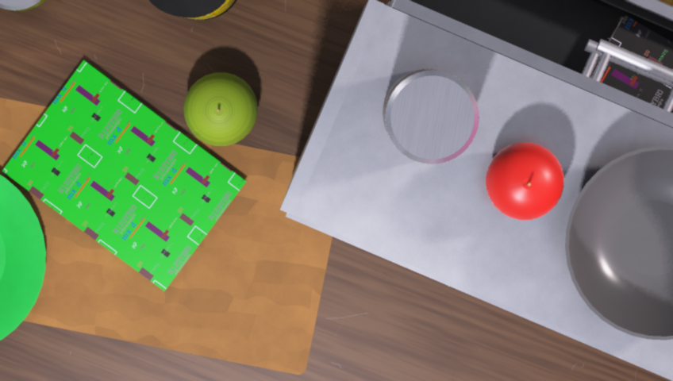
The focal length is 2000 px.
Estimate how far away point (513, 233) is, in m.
1.69
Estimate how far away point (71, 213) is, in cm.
210.2
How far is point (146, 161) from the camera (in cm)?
209.8
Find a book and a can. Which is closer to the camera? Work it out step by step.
Book: at (124, 175), depth ≈ 209.9 cm
Can: at (430, 116), depth ≈ 157.6 cm
Compare the depths: 157.6 < 209.9
Closer: can
